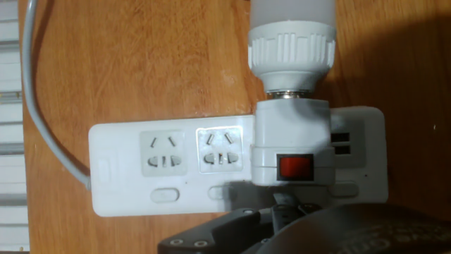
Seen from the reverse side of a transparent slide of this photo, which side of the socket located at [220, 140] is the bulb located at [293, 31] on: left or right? Left
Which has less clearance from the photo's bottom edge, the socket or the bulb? The socket
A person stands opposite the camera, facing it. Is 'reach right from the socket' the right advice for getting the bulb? No
